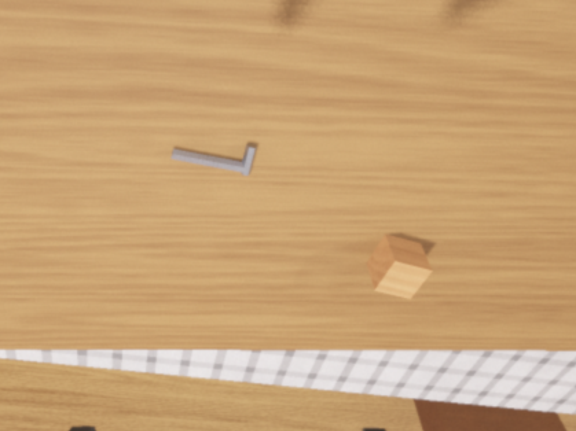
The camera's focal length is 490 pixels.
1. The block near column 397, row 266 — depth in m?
I'd say 0.333 metres.
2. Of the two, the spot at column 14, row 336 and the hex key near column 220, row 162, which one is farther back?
The more distant is the spot at column 14, row 336.
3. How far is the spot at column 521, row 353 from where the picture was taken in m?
0.453 metres, roughly.
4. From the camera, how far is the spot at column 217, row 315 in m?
Depth: 0.392 metres.
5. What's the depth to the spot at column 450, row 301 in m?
0.402 metres, roughly.
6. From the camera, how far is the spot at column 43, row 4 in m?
Somewhere near 0.246 metres.
